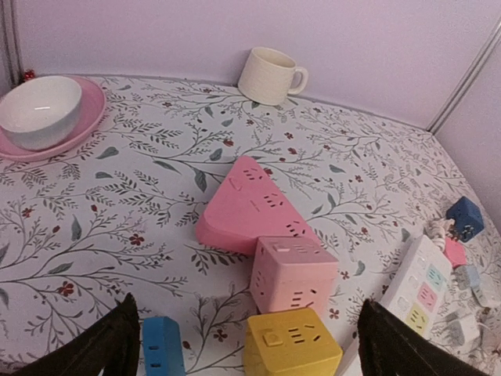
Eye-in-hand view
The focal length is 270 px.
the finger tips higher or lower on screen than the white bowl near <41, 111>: lower
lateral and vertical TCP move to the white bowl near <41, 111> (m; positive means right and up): [-0.285, 0.057]
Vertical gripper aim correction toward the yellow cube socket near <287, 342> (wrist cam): down
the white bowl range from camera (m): 0.280
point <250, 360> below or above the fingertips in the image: below
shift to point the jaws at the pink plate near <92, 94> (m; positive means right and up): [-0.243, 0.063]
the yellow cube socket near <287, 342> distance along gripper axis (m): 0.040
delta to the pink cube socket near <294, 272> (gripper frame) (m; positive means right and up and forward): [0.036, -0.060, 0.088]
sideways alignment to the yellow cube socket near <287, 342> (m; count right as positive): 0.028
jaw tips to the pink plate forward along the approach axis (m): 0.313
